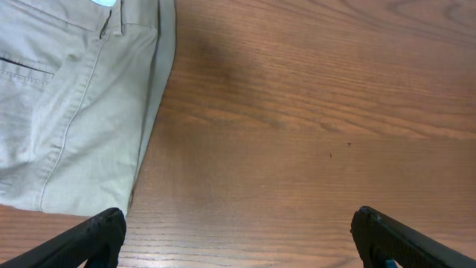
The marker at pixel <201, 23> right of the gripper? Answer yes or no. I don't see any marker in this image.
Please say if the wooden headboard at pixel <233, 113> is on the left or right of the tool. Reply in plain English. There isn't a wooden headboard in this view.
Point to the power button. I can't find the power button in this picture.
